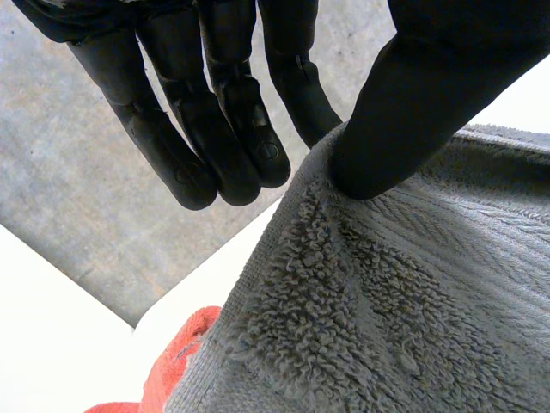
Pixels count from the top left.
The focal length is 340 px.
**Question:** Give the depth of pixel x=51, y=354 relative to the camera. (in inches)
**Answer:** 19.8

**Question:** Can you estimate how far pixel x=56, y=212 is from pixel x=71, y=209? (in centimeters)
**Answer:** 2.5

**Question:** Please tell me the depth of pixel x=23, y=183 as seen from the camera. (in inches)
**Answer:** 22.0

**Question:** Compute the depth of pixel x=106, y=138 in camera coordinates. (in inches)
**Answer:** 22.7

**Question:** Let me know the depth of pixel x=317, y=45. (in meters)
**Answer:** 0.646

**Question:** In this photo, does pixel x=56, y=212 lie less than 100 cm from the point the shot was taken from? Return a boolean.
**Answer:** True

